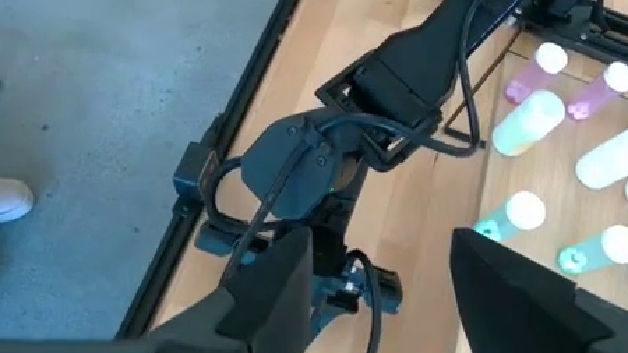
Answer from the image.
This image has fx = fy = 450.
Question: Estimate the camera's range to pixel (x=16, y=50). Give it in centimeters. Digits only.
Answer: 144.6

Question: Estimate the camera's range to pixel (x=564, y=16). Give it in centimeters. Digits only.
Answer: 64.3

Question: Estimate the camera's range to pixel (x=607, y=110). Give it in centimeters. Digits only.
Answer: 44.2

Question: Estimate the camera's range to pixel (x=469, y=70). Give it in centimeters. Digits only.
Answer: 62.4

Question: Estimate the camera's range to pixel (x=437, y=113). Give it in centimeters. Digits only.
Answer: 34.7

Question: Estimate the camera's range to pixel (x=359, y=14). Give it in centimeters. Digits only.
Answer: 63.5

